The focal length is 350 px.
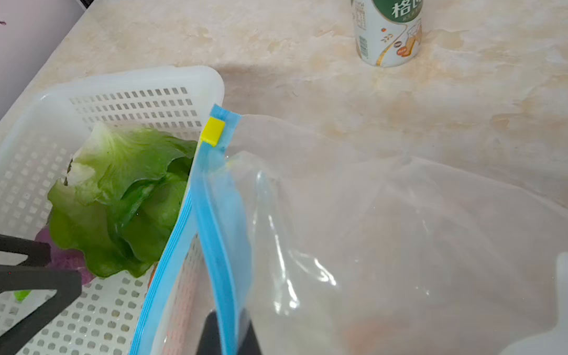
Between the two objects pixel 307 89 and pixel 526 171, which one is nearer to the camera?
pixel 526 171

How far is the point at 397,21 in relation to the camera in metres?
0.337

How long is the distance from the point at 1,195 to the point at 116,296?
0.566 feet

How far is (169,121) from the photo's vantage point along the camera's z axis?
0.372 m

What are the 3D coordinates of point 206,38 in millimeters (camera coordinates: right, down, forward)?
(-120, -199, 505)

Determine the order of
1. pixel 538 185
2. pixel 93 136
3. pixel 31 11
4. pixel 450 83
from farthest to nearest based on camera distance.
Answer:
pixel 31 11
pixel 450 83
pixel 93 136
pixel 538 185

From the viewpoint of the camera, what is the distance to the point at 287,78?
1.401ft

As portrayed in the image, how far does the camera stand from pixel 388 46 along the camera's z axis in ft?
1.188

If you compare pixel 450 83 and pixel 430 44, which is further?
pixel 430 44

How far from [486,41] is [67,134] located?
485 mm

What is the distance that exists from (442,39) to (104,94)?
37.4 centimetres

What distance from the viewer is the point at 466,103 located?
35.7 centimetres

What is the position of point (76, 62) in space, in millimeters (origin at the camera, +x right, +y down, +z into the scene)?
(-381, -197, 575)

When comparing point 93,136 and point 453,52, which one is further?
point 453,52

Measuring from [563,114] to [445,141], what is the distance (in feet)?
0.292

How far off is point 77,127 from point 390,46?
37.3cm

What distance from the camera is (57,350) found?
0.337 meters

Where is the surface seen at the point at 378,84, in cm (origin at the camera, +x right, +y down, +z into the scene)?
(9.8, -9.6, 39.0)

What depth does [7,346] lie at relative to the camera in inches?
7.24

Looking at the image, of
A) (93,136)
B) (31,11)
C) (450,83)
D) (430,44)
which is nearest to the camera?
(93,136)

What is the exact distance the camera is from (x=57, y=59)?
592 mm

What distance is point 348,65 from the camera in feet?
1.350

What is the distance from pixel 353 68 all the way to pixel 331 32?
0.226ft
